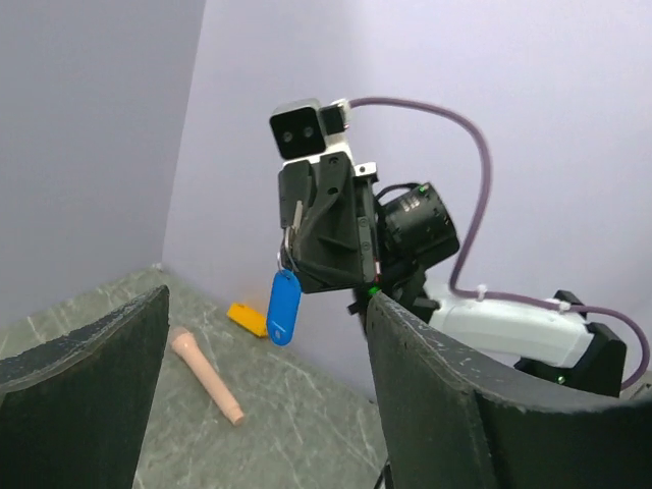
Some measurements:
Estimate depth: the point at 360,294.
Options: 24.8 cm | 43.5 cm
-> 43.5 cm
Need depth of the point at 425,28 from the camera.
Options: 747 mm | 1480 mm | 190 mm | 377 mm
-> 747 mm
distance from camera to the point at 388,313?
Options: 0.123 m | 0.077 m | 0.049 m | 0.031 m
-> 0.123 m
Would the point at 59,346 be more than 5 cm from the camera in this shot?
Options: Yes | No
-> Yes
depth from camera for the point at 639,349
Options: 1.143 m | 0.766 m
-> 0.766 m
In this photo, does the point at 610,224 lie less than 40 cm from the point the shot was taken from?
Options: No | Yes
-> No
